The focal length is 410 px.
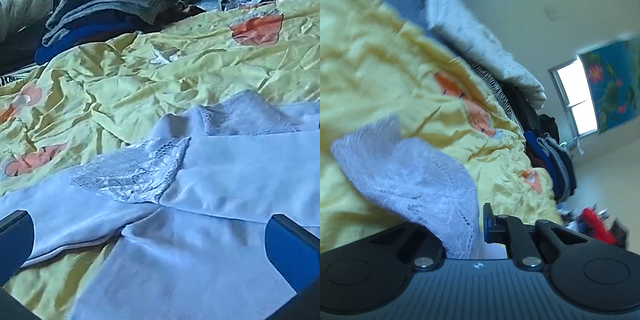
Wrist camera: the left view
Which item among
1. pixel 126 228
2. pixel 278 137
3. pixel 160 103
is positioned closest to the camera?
pixel 126 228

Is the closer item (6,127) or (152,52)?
(6,127)

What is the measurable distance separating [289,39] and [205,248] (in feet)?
1.266

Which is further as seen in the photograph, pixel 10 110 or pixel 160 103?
pixel 10 110

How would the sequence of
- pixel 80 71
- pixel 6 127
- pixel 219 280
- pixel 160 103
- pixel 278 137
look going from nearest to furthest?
pixel 219 280
pixel 278 137
pixel 160 103
pixel 6 127
pixel 80 71

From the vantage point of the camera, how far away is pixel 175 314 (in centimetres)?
22.8

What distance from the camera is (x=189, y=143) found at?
1.216ft

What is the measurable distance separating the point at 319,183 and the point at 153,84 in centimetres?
30.2

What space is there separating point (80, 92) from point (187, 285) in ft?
1.321

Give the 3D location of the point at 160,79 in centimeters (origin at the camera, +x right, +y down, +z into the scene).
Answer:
(0.0, -10.9, 54.6)

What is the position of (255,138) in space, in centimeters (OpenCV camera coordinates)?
(8.2, -1.8, 34.8)

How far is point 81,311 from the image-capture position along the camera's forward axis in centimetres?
24.5

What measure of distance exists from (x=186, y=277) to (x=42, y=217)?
0.513 feet

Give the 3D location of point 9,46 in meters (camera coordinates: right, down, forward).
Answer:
(-0.393, -0.290, 0.992)

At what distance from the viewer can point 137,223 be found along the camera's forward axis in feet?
0.985

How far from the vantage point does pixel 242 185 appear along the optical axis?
30.5 centimetres

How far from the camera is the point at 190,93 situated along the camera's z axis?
47.7 centimetres

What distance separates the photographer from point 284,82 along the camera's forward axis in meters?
0.428

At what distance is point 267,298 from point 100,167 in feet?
0.717

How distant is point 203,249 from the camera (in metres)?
0.265

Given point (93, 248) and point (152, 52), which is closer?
point (93, 248)

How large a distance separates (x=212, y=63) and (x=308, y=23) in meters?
0.185

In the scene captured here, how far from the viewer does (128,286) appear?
254 millimetres
